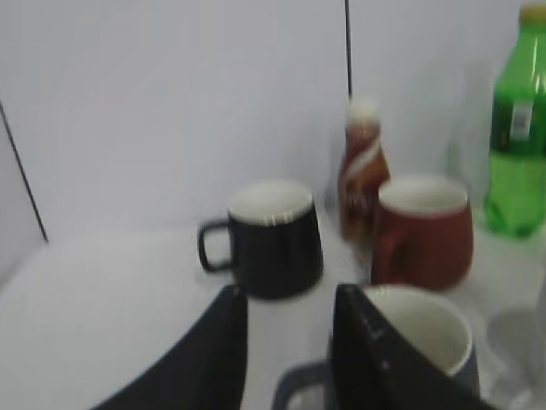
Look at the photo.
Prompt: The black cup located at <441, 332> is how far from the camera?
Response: 11.3 in.

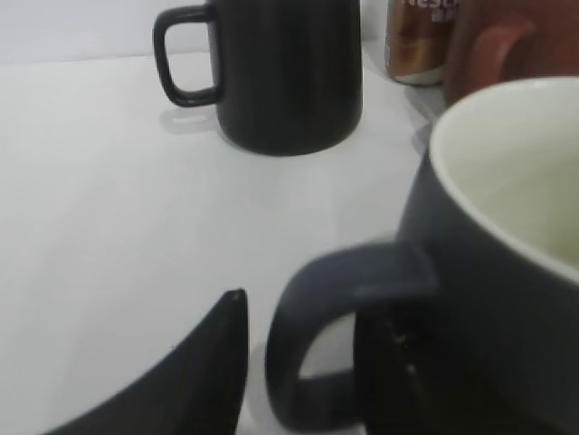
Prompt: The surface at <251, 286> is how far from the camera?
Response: 6.8 in.

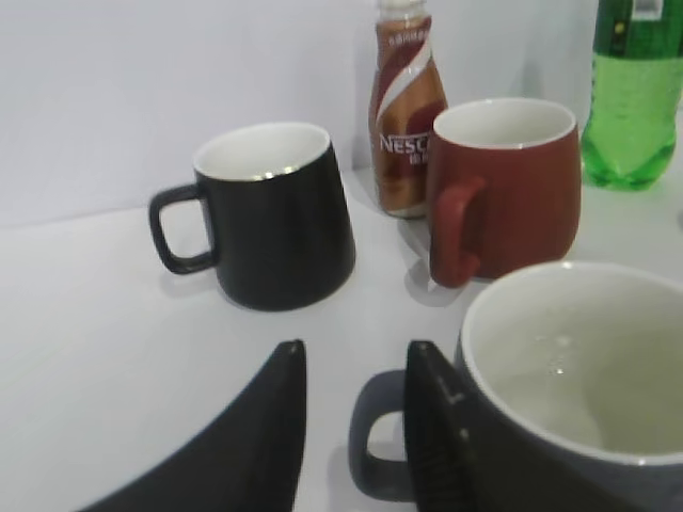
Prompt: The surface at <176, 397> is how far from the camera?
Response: 10.2 in.

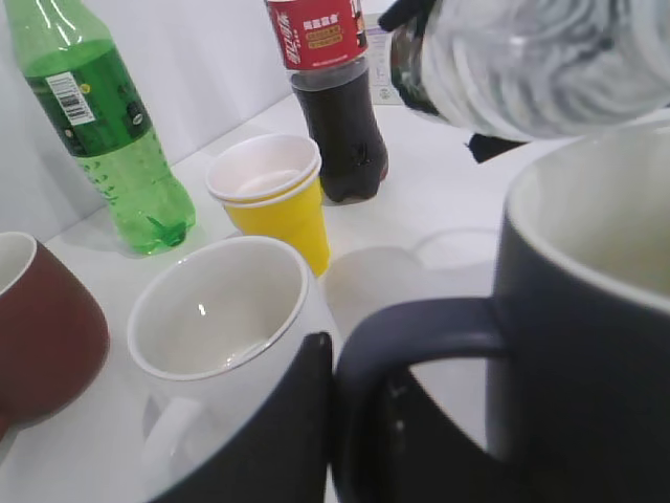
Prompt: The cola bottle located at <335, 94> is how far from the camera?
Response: 14.1 in.

